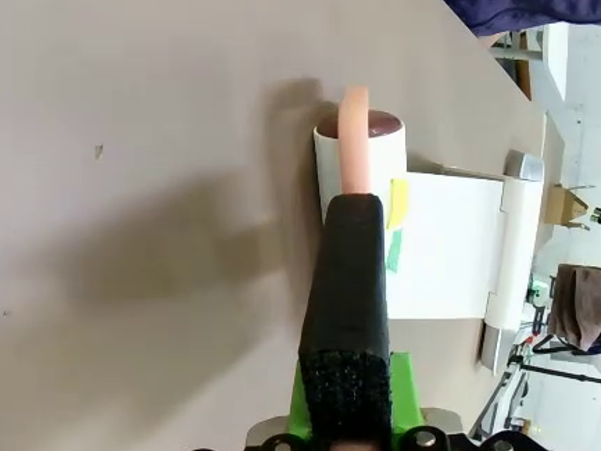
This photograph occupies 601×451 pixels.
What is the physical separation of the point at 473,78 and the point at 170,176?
39.6 centimetres

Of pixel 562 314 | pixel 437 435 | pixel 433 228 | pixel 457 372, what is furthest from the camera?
pixel 562 314

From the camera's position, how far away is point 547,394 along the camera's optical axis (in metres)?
3.727

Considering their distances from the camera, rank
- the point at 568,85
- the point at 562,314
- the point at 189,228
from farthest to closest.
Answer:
the point at 568,85
the point at 562,314
the point at 189,228

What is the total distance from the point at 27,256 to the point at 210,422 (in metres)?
0.116

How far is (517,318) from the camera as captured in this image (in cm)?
32.9

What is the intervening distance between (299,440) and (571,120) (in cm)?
419.3

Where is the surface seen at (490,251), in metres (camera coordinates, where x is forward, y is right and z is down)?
(0.332, 0.132, 0.017)

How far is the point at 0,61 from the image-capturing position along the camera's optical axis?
0.112 metres

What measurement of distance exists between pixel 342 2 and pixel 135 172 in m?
0.153

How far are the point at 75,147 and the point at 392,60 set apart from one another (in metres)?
0.225

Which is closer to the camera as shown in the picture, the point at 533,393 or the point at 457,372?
the point at 457,372

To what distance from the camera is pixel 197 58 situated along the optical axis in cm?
17.3

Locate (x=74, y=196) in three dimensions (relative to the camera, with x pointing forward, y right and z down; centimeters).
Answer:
(14.0, -6.8, -0.9)

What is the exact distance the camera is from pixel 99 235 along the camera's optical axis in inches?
5.88

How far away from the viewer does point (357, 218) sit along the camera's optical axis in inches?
6.00

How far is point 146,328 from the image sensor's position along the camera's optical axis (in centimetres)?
17.1

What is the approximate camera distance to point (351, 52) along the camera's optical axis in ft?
0.862

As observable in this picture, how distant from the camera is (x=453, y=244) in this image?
0.330 m

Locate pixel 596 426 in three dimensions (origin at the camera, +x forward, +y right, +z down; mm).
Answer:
(3482, 2478, 1691)

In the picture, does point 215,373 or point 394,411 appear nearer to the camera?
point 394,411

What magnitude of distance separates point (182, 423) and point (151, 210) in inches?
3.50

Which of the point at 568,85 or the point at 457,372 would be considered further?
the point at 568,85
